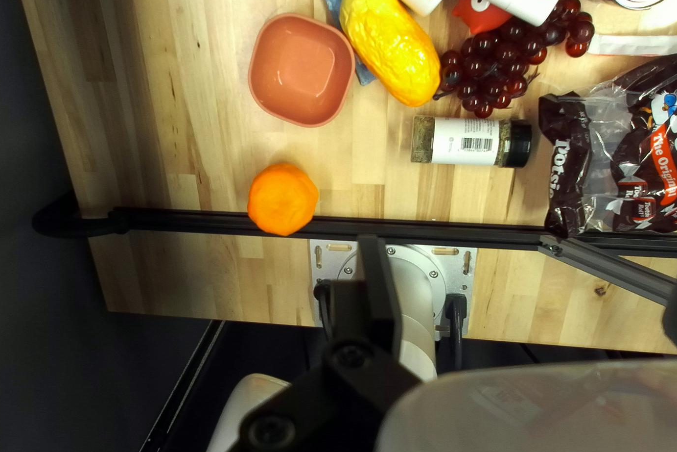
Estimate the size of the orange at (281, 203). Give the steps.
Real size ≈ 7.2 cm
Opposite edges: (273, 233), (292, 165)
Apparent size = sqrt((292 - 273)^2 + (233 - 165)^2) = 71 px
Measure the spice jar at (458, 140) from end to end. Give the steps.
Real size ≈ 10.6 cm
Opposite edges: (412, 139), (530, 144)
Apparent size = sqrt((530 - 412)^2 + (144 - 139)^2) = 118 px
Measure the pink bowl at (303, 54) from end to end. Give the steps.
Real size ≈ 9.5 cm
Opposite edges: (284, 119), (317, 20)
Apparent size = sqrt((317 - 284)^2 + (119 - 20)^2) = 104 px
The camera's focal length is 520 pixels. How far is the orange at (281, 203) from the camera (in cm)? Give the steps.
Distance = focal length * real size / apparent size = 520 * 7.2 / 71 = 52.7 cm
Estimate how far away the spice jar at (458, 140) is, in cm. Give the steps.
Distance = focal length * real size / apparent size = 520 * 10.6 / 118 = 46.7 cm
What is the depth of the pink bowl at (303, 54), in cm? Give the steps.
Distance = focal length * real size / apparent size = 520 * 9.5 / 104 = 47.5 cm
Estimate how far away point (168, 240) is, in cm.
63.4
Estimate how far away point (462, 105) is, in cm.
49.4
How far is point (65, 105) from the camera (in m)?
0.57
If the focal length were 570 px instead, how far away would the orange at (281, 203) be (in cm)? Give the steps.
Distance = focal length * real size / apparent size = 570 * 7.2 / 71 = 57.8 cm
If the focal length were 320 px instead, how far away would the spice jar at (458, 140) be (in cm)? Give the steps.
Distance = focal length * real size / apparent size = 320 * 10.6 / 118 = 28.7 cm
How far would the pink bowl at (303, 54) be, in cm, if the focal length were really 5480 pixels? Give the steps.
Distance = focal length * real size / apparent size = 5480 * 9.5 / 104 = 500.6 cm
